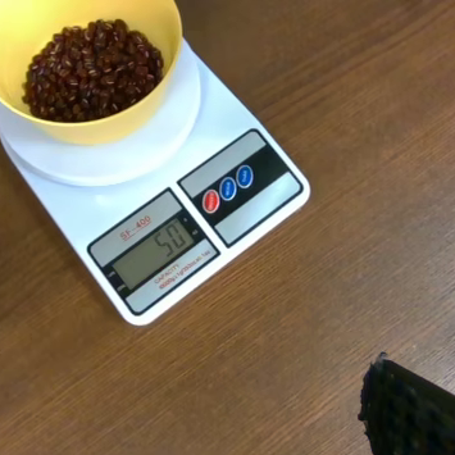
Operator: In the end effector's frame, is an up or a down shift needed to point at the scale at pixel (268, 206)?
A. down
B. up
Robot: A
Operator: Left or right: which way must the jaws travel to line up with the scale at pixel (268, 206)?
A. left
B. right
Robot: B
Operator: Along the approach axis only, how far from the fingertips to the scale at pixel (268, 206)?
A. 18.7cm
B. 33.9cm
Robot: A
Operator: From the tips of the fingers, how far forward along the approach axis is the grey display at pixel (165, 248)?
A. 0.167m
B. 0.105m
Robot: A
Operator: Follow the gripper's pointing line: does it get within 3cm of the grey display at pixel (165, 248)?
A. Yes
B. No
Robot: B
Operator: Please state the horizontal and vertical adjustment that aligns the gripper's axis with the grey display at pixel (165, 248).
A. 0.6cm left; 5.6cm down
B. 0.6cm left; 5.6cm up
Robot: A
